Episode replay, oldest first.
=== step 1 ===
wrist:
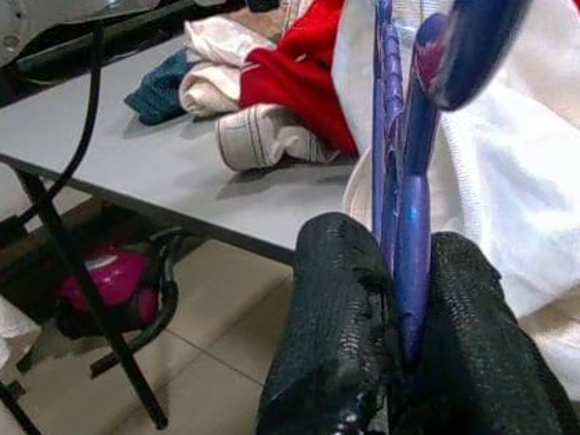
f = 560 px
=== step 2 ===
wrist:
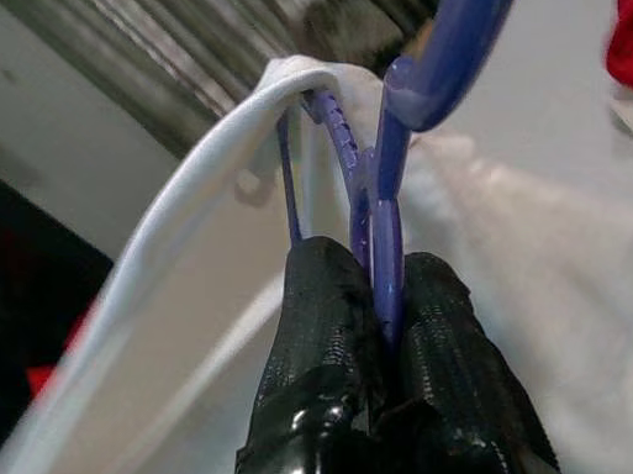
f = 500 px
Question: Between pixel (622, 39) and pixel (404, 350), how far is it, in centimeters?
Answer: About 33 centimetres

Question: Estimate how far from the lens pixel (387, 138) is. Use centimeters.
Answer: About 7 centimetres

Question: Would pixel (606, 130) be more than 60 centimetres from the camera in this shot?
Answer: No

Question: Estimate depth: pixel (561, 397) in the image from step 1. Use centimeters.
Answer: About 6 centimetres

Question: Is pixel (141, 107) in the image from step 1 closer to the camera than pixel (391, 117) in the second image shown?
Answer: No

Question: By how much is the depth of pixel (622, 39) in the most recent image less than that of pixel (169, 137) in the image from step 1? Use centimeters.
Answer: 32 centimetres

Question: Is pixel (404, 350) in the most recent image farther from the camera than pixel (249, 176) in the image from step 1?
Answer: No

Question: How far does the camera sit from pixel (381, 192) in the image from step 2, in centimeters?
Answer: About 8 centimetres

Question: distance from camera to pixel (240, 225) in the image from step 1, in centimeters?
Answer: About 42 centimetres

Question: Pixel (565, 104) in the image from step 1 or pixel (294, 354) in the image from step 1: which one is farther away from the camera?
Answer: Pixel (565, 104) in the image from step 1

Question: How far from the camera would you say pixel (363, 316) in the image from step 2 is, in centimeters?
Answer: About 7 centimetres

